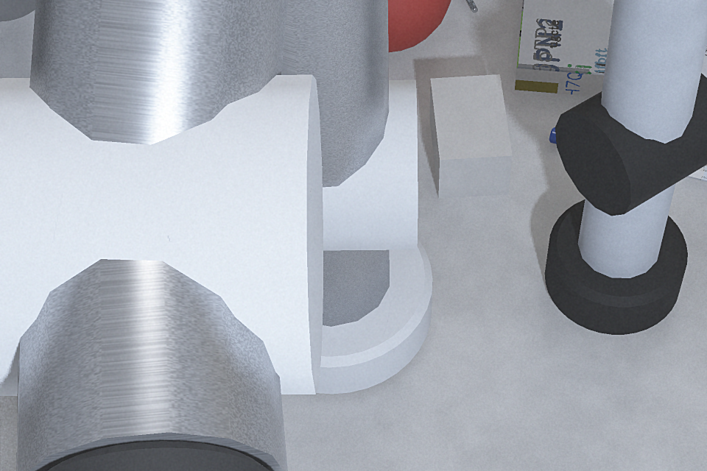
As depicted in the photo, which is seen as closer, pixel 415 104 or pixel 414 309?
pixel 415 104

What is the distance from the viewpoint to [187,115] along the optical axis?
1.140 feet

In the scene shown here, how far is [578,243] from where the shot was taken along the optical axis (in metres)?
0.789

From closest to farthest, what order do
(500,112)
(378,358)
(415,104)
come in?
1. (415,104)
2. (378,358)
3. (500,112)

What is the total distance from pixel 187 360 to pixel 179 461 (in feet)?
0.080

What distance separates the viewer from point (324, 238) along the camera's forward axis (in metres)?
0.686

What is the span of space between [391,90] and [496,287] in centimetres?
17.5

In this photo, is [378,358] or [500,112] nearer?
[378,358]

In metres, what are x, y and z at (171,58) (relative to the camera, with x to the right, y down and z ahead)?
(-0.042, -0.041, 0.344)

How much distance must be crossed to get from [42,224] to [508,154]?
0.513 metres

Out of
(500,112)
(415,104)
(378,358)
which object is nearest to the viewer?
(415,104)

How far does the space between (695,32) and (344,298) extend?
0.221 meters

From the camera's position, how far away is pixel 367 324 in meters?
0.764

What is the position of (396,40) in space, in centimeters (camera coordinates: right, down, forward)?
(2.6, -11.6, 88.4)

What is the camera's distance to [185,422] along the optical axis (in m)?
0.320

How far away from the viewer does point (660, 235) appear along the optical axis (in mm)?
760

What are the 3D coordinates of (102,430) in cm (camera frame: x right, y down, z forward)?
(-5.3, 4.2, 31.7)

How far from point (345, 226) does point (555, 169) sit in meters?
0.224

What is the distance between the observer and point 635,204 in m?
0.700

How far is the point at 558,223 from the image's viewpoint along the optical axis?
0.801 metres

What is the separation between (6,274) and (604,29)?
2.028 feet

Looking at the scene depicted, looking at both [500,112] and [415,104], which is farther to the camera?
[500,112]

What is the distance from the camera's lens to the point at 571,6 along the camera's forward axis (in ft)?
2.987
